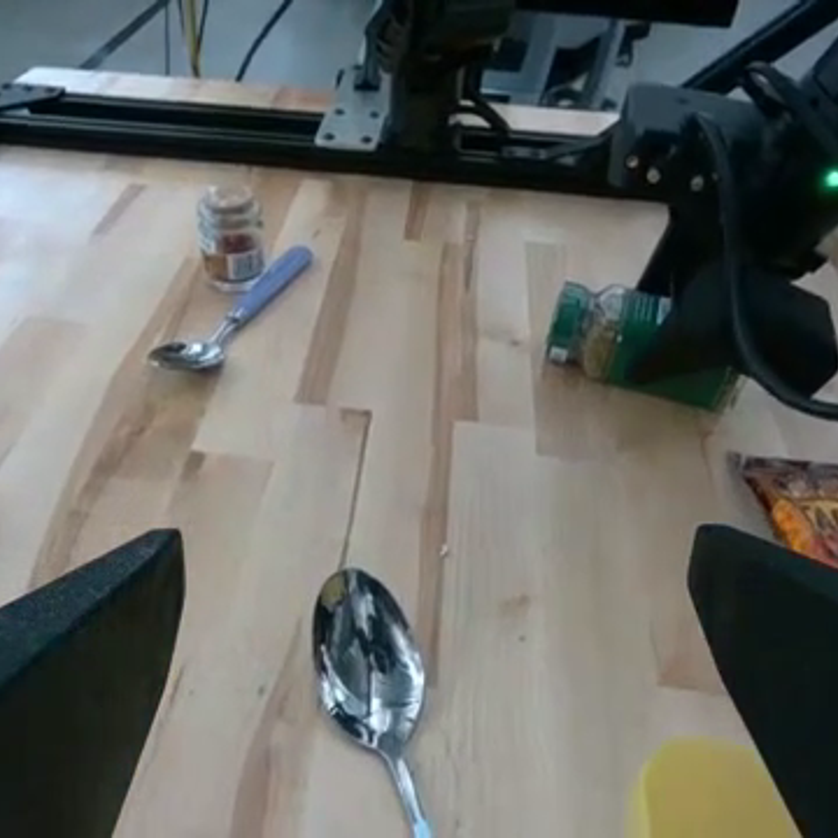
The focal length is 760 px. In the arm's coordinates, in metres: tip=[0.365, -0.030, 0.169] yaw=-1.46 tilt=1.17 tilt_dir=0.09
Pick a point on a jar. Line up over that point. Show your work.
Jar: at (231, 224)
Spot straight below the gripper: below the image
Offset right in the image ≈ -0.090 m
Offset up in the image ≈ 0.355 m
Image right, in the arm's axes = (cos(yaw), sin(yaw)) = (cos(-1.46), sin(-1.46)) = (0.111, -0.994)
Image up, in the arm's axes = (-sin(yaw), cos(yaw)) = (0.994, 0.111)
Move = offset right × image right + offset up × image up = -0.090 × (0.111, -0.994) + 0.355 × (0.994, 0.111) = (0.343, 0.129) m
Goal = tip + move = (0.365, -0.030) + (0.343, 0.129) = (0.708, 0.099) m
Distance to move = √(0.343² + 0.129²) = 0.366 m
Lined up already (within 0.02 m)? 0.366 ≥ 0.02, so no
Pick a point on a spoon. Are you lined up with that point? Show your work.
Spoon: at (366, 655)
Spot straight below the gripper: below the image
Offset right in the image ≈ -0.005 m
Offset up in the image ≈ 0.080 m
Image right, in the arm's axes = (cos(yaw), sin(yaw)) = (cos(-1.46), sin(-1.46)) = (0.111, -0.994)
Image up, in the arm's axes = (-sin(yaw), cos(yaw)) = (0.994, 0.111)
Move = offset right × image right + offset up × image up = -0.005 × (0.111, -0.994) + 0.080 × (0.994, 0.111) = (0.079, 0.014) m
Goal = tip + move = (0.365, -0.030) + (0.079, 0.014) = (0.444, -0.016) m
Distance to move = √(0.079² + 0.014²) = 0.080 m
Lined up (within 0.02 m)? 0.080 ≥ 0.02, so no
